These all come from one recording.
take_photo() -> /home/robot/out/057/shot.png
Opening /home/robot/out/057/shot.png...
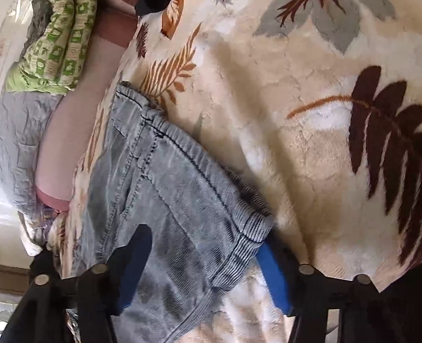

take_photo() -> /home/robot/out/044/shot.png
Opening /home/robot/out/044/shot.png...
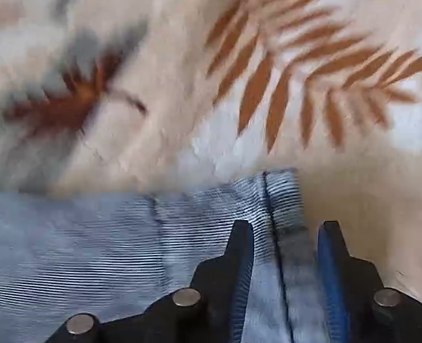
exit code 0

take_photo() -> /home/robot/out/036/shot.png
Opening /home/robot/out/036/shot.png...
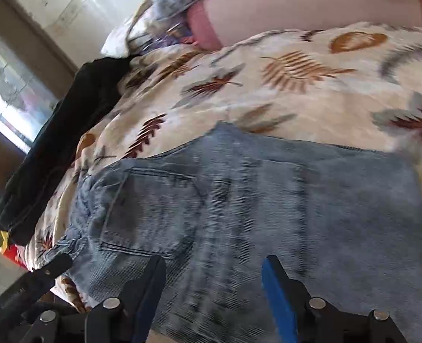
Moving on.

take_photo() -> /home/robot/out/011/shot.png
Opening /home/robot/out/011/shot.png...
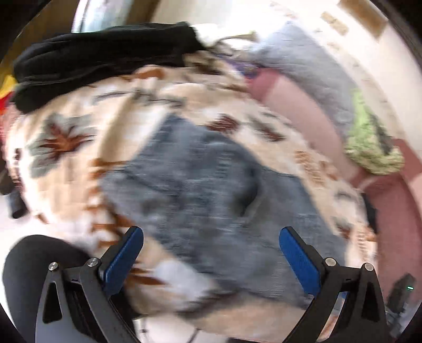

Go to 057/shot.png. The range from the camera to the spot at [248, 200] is 12.3 centimetres.
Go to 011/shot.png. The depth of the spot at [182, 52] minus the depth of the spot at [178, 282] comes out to 33.2 centimetres.
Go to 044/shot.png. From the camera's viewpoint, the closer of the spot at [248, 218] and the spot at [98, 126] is the spot at [248, 218].
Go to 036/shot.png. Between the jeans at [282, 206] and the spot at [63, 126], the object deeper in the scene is the spot at [63, 126].
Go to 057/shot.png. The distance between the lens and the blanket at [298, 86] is 12.7 centimetres.
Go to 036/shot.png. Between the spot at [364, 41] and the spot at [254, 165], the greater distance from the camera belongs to the spot at [364, 41].
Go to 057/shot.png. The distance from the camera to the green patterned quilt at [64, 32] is 36.0 centimetres.
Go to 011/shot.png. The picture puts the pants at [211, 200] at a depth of 16.4 centimetres.
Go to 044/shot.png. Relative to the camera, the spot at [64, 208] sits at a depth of 16.9 centimetres.
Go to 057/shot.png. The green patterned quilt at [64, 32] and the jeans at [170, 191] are 55.4 centimetres apart.
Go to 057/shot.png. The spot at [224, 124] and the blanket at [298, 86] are 6.7 centimetres apart.
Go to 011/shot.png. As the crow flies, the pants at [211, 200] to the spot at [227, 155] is 6.7 centimetres.
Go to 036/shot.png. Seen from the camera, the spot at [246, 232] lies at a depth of 17.6 centimetres.
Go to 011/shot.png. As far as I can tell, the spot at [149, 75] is 29.7 centimetres from the camera.
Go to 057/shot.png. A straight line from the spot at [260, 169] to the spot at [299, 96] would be 5.7 centimetres long.
